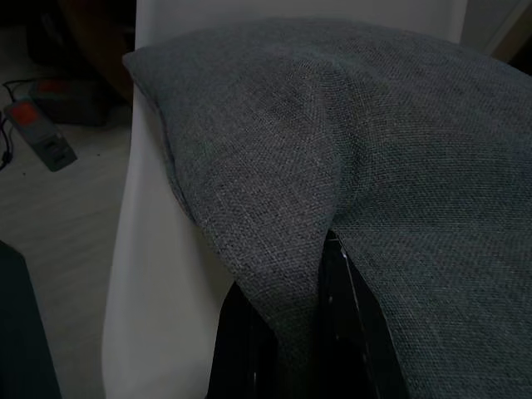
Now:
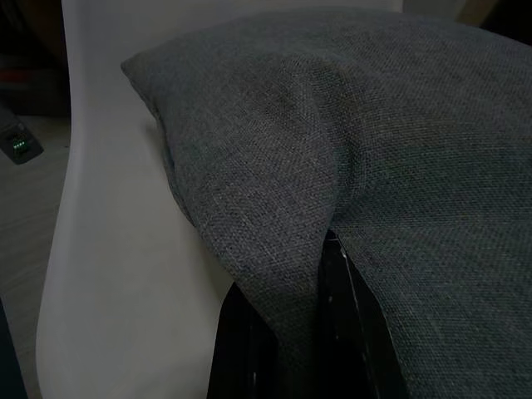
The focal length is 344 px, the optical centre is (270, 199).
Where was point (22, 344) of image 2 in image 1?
[58, 349]
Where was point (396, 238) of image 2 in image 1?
moved
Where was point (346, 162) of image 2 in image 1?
moved
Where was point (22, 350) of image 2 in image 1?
[58, 355]
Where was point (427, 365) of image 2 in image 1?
moved
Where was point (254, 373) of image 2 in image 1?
on the gripper
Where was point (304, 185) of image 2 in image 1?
moved
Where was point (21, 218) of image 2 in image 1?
[55, 224]
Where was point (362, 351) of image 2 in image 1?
on the gripper
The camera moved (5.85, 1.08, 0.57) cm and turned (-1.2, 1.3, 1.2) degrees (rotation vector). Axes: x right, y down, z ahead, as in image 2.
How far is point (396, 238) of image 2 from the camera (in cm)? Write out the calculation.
Same point in image 1: it moved, so can't triangulate
Depth ~ 10.5 cm
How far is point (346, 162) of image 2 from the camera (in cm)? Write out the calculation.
Same point in image 1: it moved, so can't triangulate
Depth ~ 10.4 cm
